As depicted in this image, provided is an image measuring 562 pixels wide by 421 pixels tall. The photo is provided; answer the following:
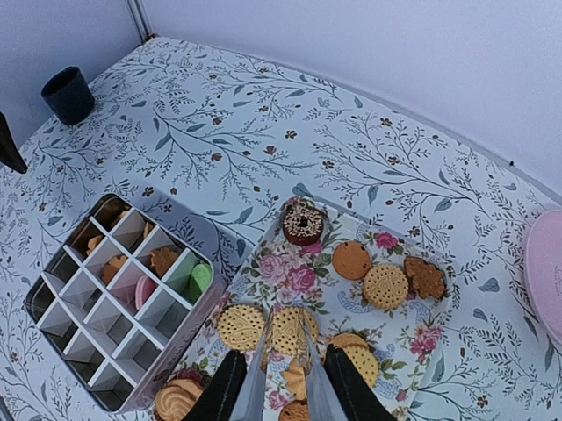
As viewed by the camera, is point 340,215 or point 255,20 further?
point 255,20

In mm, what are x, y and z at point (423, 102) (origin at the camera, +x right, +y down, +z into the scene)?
(227, -171, 423)

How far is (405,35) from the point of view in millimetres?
353

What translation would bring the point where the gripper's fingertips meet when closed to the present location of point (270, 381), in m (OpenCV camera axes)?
(-0.012, 0.112, 0.158)

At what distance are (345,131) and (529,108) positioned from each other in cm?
28.3

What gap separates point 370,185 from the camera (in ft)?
1.19

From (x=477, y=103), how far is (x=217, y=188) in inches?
15.54

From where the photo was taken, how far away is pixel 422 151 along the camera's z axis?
38.8cm

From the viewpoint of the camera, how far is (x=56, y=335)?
0.25 metres

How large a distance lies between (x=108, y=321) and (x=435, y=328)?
34.1 cm

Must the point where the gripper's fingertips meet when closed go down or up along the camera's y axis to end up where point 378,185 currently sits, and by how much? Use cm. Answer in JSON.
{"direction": "up", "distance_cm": 8.1}

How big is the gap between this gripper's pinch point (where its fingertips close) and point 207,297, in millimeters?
176

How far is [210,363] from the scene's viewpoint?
26.3 centimetres

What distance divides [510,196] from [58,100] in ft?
2.48

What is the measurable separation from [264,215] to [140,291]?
163 mm

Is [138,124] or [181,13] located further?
[181,13]

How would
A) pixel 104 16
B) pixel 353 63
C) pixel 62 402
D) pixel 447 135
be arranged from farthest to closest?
pixel 104 16 → pixel 353 63 → pixel 447 135 → pixel 62 402

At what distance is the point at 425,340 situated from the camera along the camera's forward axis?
258 mm

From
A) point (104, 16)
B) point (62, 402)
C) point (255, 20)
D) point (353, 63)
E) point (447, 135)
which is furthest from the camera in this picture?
point (104, 16)

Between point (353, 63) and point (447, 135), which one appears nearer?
point (447, 135)

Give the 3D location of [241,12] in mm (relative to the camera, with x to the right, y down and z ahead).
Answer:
(-76, -368, 477)

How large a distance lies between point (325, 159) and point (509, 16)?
0.32 meters

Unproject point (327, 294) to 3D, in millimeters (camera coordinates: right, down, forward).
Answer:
(46, 87, 294)

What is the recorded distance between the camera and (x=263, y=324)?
0.27 meters

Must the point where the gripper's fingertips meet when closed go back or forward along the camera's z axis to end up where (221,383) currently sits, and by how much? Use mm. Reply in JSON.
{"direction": "back", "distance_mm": 23}

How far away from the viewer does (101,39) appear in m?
0.56

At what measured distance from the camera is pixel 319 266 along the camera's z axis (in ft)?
1.02
